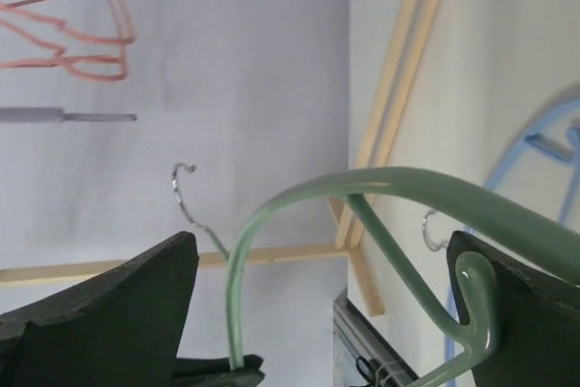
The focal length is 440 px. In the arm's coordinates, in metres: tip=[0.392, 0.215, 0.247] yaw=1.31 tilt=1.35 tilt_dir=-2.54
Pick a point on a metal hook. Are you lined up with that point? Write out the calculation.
Metal hook: pixel (436, 246)
Where the gripper would land, going straight down: right of the picture
Gap right in the picture ~ -0.308 m
Gap up in the picture ~ -0.130 m
Picture right, in the arm's axes = (cos(yaw), sin(yaw)) = (cos(1.31), sin(1.31)) = (0.258, 0.966)
Picture up, in the arm's axes = (-sin(yaw), cos(yaw)) = (-0.966, 0.258)
Move = gap right * picture right + gap up * picture up = -0.308 * (0.258, 0.966) + (-0.130) * (-0.966, 0.258) = (0.046, -0.331) m
Goal = tip + move = (0.392, 0.215) + (0.046, -0.331) = (0.438, -0.116) m
Distance to move = sqrt(0.046**2 + (-0.331)**2) = 0.334 m
Lined up (within 0.02 m)? 0.334 >= 0.02, so no
